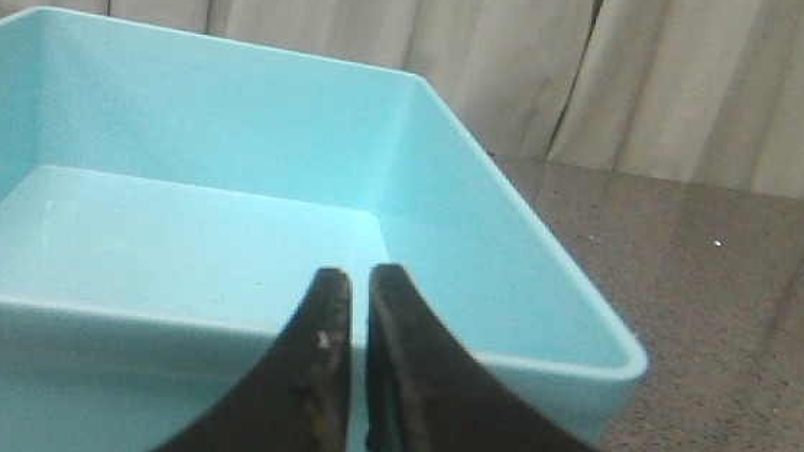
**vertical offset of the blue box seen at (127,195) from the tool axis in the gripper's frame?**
You'd move 4.3 in down.

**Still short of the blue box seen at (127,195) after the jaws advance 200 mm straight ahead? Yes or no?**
yes

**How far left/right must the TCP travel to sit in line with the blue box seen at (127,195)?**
Probably 5.4 in to the left.

